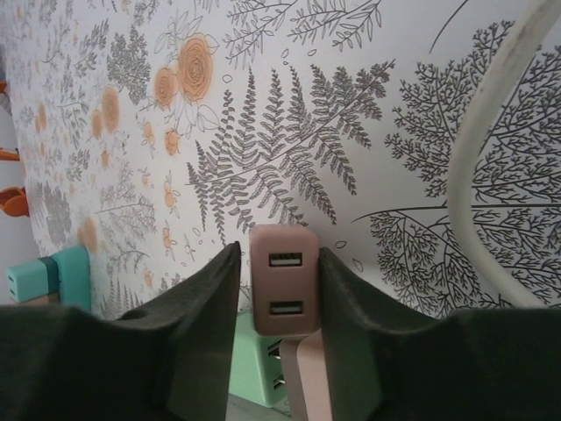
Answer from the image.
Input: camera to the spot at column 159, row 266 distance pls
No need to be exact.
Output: 0.29 meters
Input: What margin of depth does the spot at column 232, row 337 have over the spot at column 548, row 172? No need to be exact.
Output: 0.02 meters
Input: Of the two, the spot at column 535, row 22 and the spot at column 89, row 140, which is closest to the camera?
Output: The spot at column 535, row 22
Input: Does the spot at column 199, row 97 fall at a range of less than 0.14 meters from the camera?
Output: No
